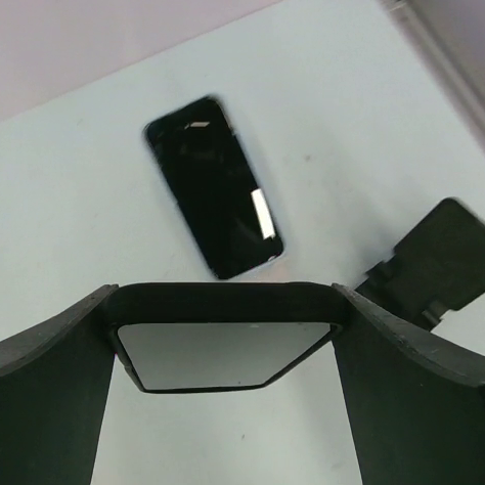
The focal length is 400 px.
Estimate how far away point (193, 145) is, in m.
0.315
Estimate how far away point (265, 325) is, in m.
0.120
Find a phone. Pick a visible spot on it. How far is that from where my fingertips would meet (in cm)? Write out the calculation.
Where the fingertips would meet: pixel (225, 293), depth: about 14.9 cm
Phone: pixel (193, 142), depth: about 31.4 cm
Ahead = object depth - fingertip depth = 31.4 - 14.9 = 16.5 cm
Right of the fingertips: about -2.6 cm
Down from the fingertips: about -10.0 cm
Distance = sqrt(ahead^2 + right^2 + down^2) = sqrt(16.5^2 + (-2.6)^2 + (-10.0)^2) = 19.5 cm
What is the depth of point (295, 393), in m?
0.382
